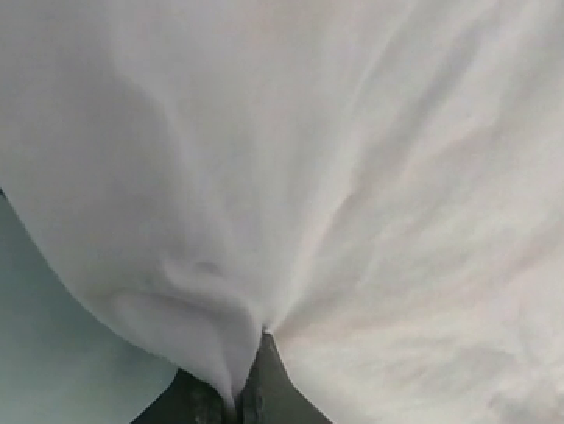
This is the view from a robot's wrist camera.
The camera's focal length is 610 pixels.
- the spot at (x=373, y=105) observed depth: 0.162 m
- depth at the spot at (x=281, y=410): 0.092 m
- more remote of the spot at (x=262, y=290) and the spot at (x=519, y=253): The spot at (x=519, y=253)
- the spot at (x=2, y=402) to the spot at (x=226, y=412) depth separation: 0.029 m
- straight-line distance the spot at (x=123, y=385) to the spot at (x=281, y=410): 0.060 m
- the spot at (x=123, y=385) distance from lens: 0.138 m
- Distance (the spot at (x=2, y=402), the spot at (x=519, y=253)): 0.171 m
